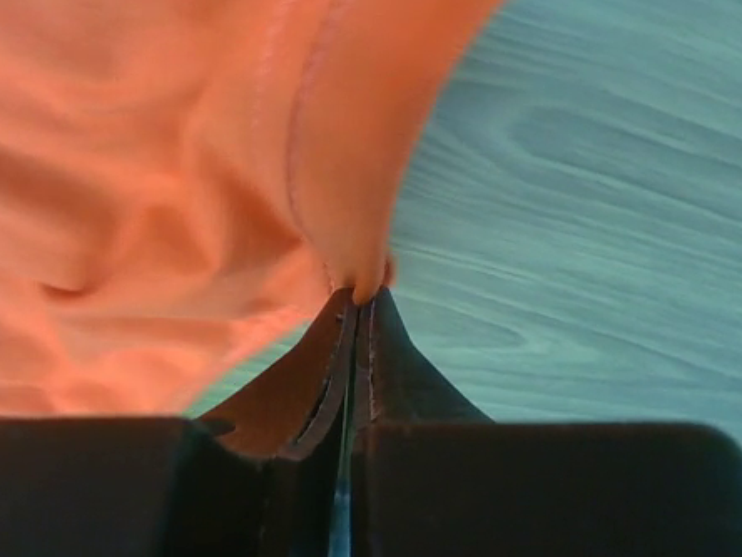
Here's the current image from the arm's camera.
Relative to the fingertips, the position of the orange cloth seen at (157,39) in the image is higher.
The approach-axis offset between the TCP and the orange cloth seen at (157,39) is 2.6cm.
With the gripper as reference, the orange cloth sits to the left.
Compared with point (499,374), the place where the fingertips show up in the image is higher.
